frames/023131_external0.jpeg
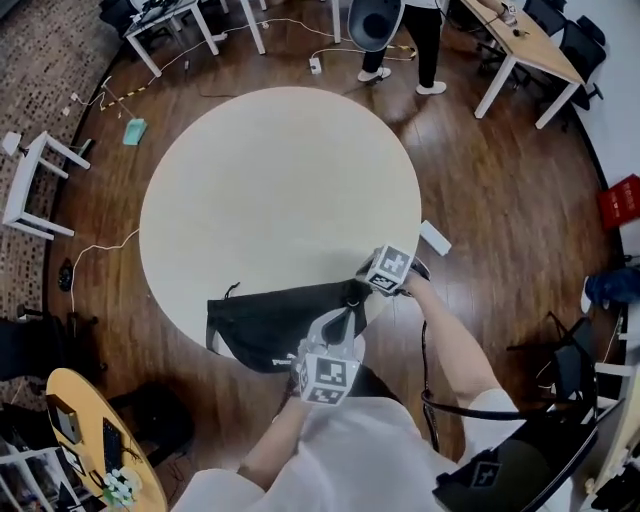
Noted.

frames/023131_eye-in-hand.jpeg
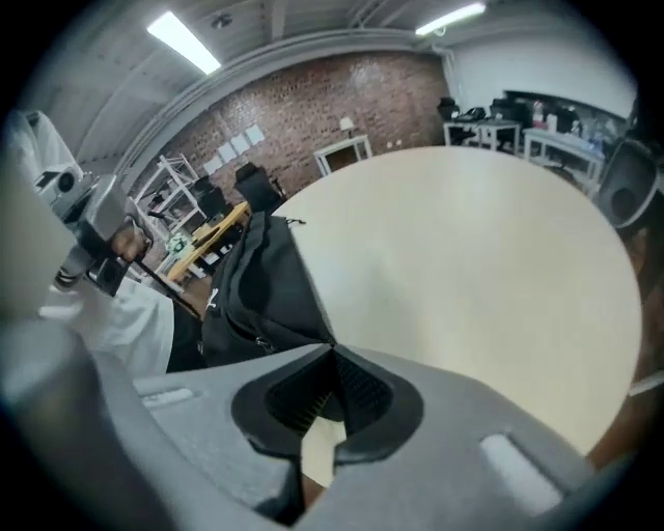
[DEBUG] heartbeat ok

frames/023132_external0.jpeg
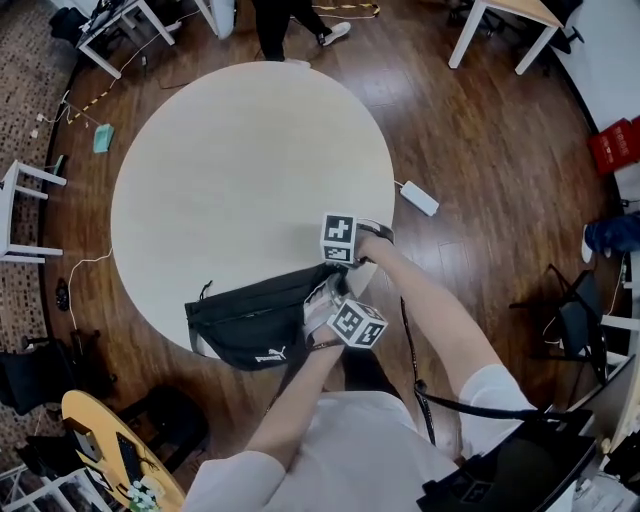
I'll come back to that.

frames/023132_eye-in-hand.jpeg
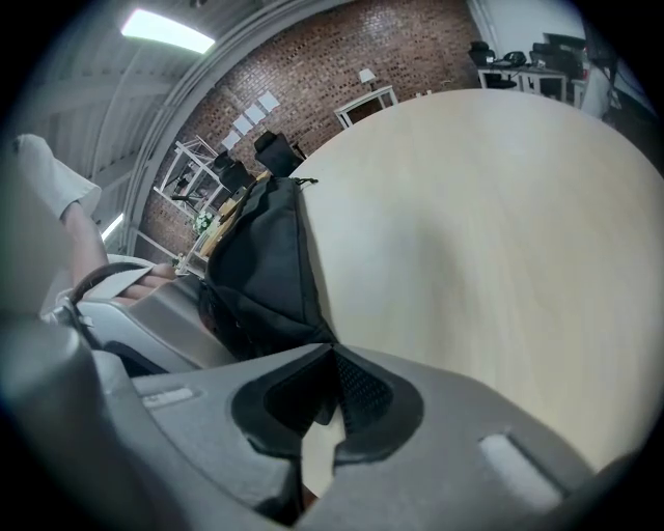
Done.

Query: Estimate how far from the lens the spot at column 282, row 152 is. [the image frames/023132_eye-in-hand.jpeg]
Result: I'd say 1.89m.
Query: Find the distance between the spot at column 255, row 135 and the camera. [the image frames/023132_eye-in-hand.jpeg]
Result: I'd say 2.01m.
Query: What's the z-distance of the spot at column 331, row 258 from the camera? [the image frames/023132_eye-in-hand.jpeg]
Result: 0.17m, roughly.
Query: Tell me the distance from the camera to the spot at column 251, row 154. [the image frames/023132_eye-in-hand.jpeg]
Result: That's 2.24m.
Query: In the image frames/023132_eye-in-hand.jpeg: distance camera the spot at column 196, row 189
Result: Its depth is about 2.04m.
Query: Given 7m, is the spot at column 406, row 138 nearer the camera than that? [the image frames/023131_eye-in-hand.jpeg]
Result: yes
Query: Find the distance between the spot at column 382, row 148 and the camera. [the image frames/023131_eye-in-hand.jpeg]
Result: It's 2.72m away.
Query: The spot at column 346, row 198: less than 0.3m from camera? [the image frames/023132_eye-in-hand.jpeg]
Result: yes
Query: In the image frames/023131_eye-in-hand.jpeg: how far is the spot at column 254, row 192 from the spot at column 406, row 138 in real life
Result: It comes to 3.30m.
